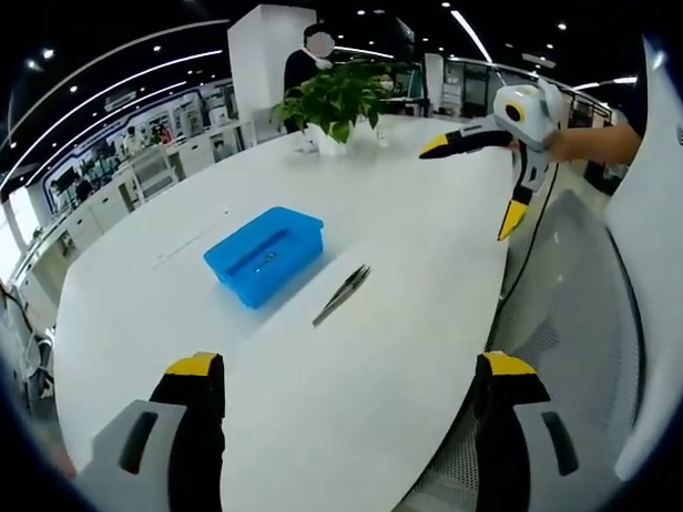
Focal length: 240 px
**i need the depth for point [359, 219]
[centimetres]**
45.1 centimetres

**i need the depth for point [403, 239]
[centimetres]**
39.5 centimetres

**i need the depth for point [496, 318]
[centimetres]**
27.4 centimetres

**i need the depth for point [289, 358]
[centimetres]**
24.8 centimetres

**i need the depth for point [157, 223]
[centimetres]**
55.8 centimetres

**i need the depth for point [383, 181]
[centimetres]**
58.7 centimetres

